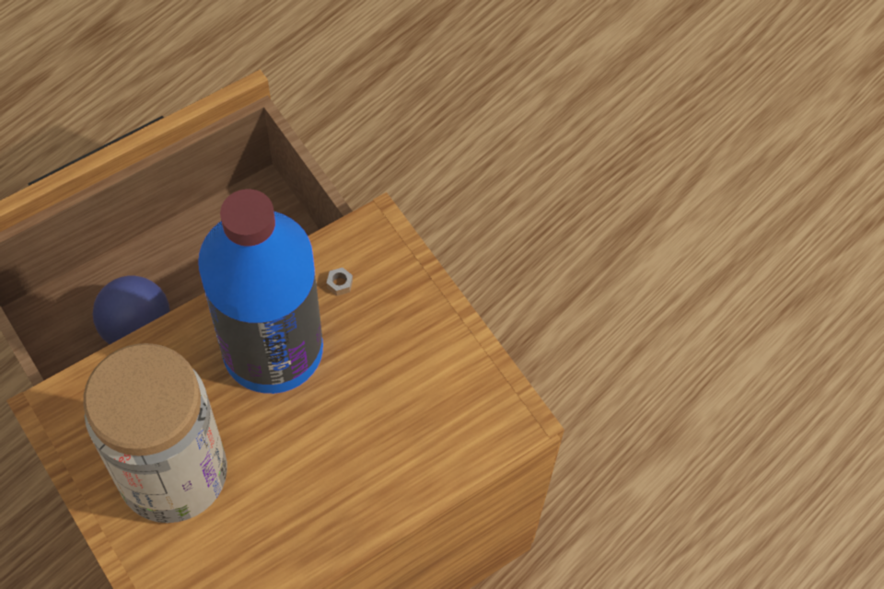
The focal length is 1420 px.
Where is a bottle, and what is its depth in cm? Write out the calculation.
Location: (261, 294)
Opposite edges: (206, 298), (316, 284)
Apparent span = √((316 − 206)² + (298 − 284)²) = 111 px
Actual span ≈ 6.6 cm
Distance = focal length × actual span ÷ apparent span = 1420 × 6.6 ÷ 111 = 84.4 cm
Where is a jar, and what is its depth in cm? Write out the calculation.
Location: (156, 432)
Opposite edges: (100, 455), (211, 411)
Apparent span = √((211 − 100)² + (455 − 411)²) = 119 px
Actual span ≈ 6.7 cm
Distance = focal length × actual span ÷ apparent span = 1420 × 6.7 ÷ 119 = 79.9 cm
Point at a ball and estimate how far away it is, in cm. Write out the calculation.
Location: (127, 306)
Opposite edges: (94, 321), (158, 286)
Apparent span = √((158 − 94)² + (321 − 286)²) = 73 px
Actual span ≈ 5.3 cm
Distance = focal length × actual span ÷ apparent span = 1420 × 5.3 ÷ 73 = 103.1 cm
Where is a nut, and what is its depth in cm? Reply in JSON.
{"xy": [339, 288], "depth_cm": 96.9}
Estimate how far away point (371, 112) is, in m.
1.342
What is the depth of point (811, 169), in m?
1.326
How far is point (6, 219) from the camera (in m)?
1.023
